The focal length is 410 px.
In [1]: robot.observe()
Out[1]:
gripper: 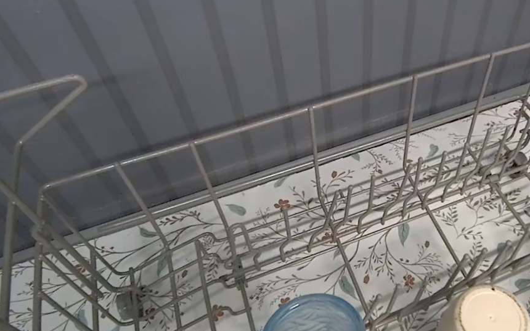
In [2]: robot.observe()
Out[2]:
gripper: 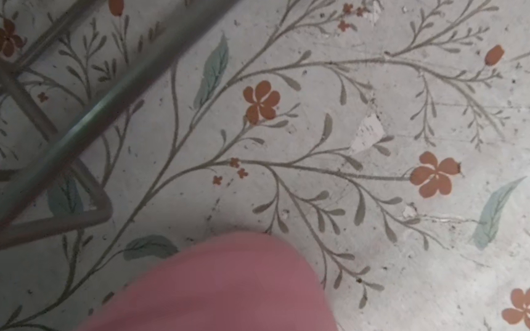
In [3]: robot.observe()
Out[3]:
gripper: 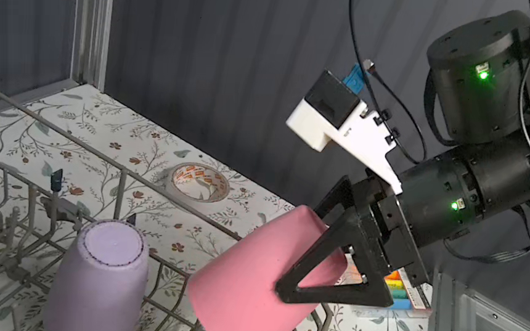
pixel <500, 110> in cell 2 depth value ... 5.9 in
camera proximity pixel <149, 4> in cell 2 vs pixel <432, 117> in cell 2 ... pixel <432, 117> in cell 2
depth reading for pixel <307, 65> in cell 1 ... 20.1 in
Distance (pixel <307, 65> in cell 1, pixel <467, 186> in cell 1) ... 9.6 in
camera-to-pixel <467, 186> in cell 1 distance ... 19.3 in
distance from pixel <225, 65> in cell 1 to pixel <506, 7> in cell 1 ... 14.8 in
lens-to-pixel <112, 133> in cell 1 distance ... 20.1 in
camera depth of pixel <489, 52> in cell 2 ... 5.9 in
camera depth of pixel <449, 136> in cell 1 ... 22.0 in
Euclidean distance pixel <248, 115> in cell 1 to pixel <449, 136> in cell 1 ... 11.0 in
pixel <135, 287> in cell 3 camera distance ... 14.8 in
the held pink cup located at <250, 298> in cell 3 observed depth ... 11.5 in
